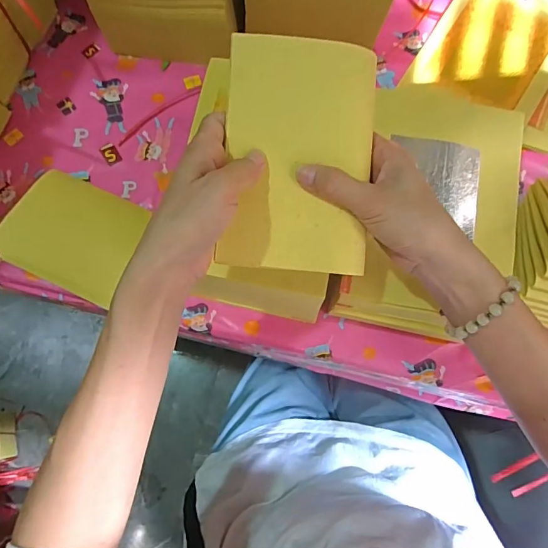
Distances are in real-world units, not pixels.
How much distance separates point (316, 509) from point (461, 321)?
0.274 meters

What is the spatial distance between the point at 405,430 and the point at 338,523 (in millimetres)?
191

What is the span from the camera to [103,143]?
502mm

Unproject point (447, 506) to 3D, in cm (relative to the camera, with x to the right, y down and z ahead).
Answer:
(21.0, 28.2, 50.4)

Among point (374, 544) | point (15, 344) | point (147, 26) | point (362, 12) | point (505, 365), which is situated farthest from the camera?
point (15, 344)

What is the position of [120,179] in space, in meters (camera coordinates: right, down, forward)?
(-0.182, -0.112, 0.492)

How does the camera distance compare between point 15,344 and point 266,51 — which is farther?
point 15,344

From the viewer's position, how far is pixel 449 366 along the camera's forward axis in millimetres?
432

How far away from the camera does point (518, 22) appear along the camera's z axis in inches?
21.47

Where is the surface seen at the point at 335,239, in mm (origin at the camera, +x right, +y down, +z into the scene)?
(45, -26, 305)

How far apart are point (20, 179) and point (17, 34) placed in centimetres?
17.6

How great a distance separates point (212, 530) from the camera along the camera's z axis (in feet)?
1.512

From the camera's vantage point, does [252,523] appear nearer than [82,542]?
No

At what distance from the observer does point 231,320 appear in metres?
0.450

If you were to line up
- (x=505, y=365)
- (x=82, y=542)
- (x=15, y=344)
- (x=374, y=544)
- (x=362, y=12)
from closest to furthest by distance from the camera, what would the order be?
1. (x=82, y=542)
2. (x=505, y=365)
3. (x=374, y=544)
4. (x=362, y=12)
5. (x=15, y=344)

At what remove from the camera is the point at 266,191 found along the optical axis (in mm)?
309

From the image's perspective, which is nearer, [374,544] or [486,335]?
[486,335]

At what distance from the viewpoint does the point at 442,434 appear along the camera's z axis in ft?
1.914

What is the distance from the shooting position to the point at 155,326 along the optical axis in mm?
268

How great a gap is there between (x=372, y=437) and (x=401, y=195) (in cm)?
40.9

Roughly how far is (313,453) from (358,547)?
0.484ft

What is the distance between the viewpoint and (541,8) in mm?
550

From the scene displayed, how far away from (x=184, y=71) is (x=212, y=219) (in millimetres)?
365
